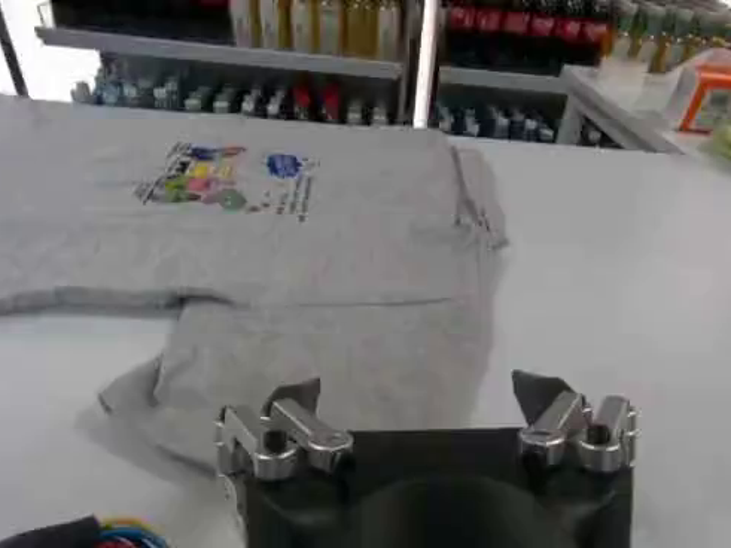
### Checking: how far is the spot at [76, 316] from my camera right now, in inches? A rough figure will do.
Maybe 12 in.

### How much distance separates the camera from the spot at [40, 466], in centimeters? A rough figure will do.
Approximately 23 cm.

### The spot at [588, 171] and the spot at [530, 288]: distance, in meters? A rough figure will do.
Straight line: 0.28 m.

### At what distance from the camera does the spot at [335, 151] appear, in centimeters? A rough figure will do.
Around 55 cm.

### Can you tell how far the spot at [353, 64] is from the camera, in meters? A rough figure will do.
Approximately 1.27 m.

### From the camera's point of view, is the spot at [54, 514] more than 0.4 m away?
No

